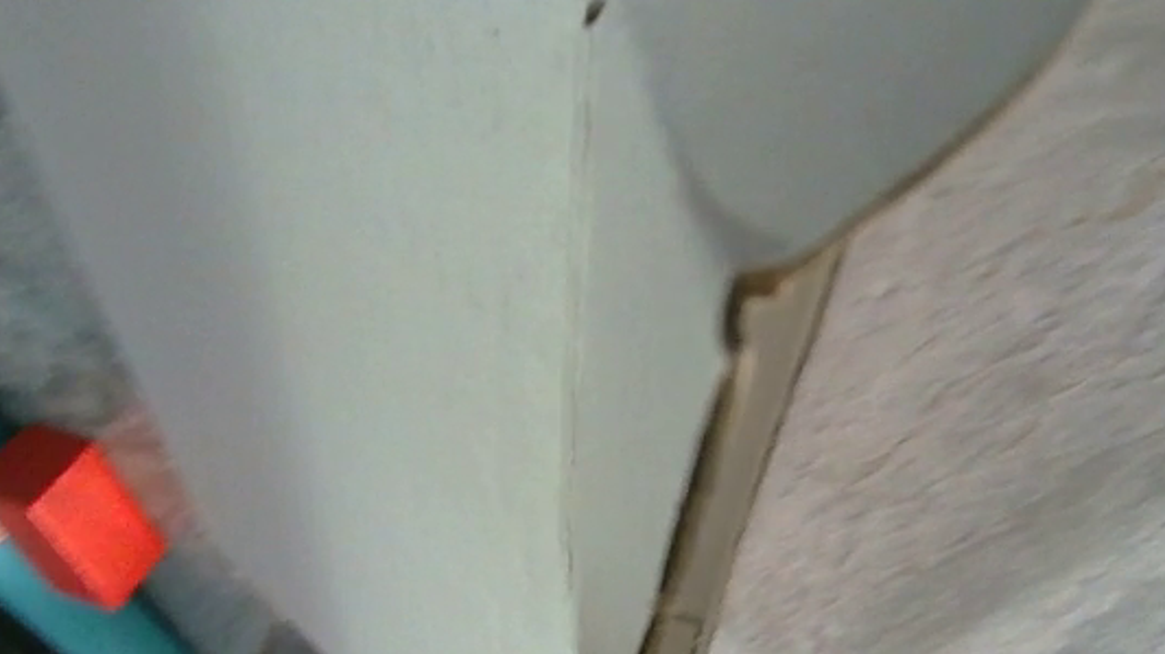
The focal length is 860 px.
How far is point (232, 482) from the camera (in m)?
0.268
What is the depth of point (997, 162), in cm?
12.1
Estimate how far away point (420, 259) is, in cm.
16.9
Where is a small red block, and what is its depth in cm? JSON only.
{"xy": [51, 486], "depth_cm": 26.7}
